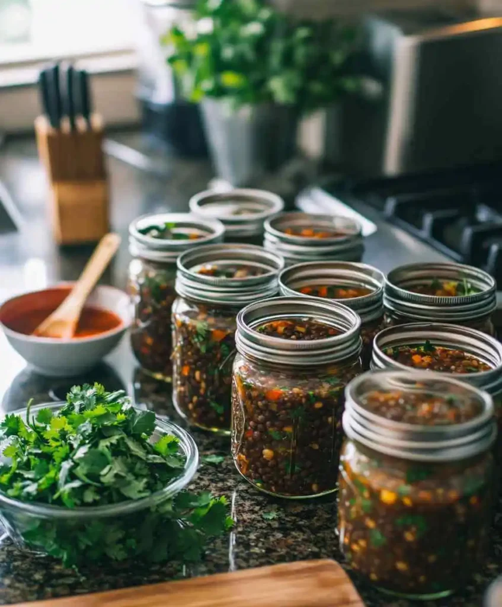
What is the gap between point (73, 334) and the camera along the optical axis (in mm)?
1264

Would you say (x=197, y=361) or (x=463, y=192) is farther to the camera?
(x=463, y=192)

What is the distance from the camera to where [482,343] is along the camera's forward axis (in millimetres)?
884

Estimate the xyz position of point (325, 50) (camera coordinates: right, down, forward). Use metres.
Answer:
(0.14, -0.49, 1.80)

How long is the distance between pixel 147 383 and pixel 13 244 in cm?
63

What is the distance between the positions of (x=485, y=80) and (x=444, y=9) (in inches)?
12.5

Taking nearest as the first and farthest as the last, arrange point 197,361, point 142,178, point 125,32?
point 197,361 → point 142,178 → point 125,32

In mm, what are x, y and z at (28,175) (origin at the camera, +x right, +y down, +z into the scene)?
(-516, -297, 2150)

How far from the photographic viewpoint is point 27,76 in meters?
2.37

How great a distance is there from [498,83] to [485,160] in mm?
146

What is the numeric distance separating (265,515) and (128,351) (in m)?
0.47

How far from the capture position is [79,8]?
2541mm

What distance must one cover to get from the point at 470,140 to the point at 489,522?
42.7 inches

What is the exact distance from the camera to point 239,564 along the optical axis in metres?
0.86

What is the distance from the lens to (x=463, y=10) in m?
1.98

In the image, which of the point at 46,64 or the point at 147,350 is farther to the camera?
the point at 46,64

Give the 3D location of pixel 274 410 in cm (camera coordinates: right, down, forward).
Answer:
(2, 10, 90)

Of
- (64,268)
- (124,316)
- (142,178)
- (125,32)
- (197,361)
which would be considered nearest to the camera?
(197,361)

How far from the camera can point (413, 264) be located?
3.43 feet

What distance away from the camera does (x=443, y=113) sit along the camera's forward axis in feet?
5.64

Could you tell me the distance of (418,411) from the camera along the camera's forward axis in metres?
0.78

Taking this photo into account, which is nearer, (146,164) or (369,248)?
(369,248)

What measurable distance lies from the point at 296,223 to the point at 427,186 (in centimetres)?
48
